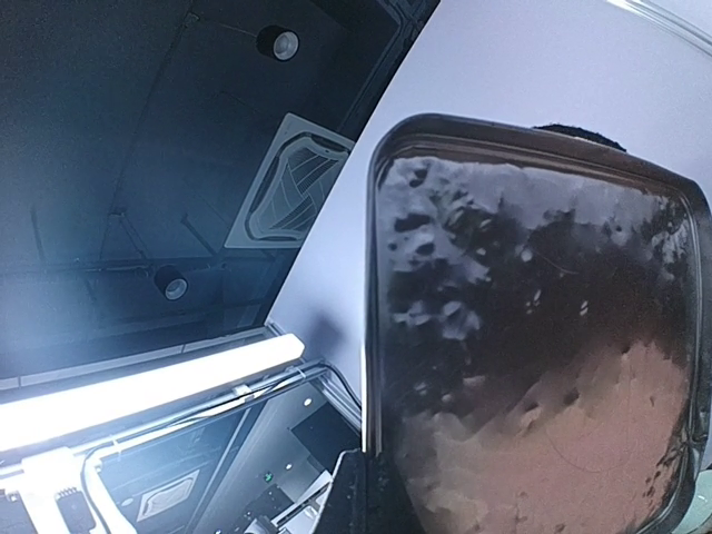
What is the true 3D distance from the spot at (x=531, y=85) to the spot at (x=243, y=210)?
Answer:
Close to 1905 millimeters.
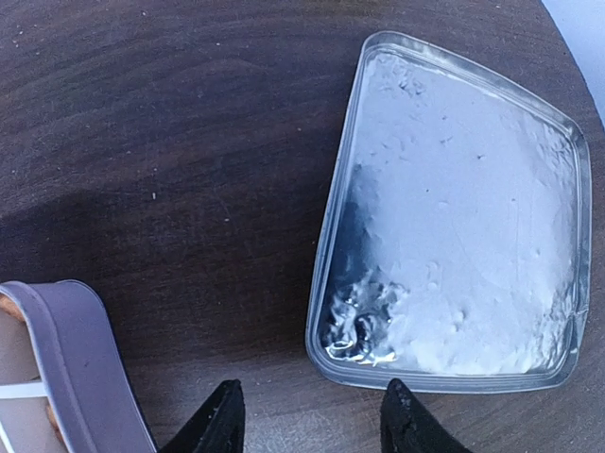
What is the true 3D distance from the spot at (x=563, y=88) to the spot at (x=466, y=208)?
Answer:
Close to 171 millimeters.
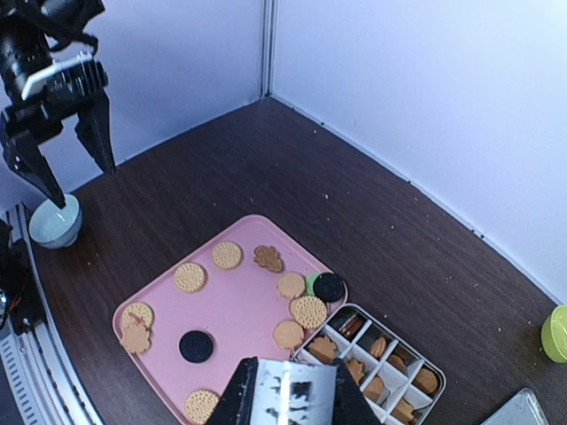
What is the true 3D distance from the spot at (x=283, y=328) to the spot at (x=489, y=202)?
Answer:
Close to 469 millimeters.
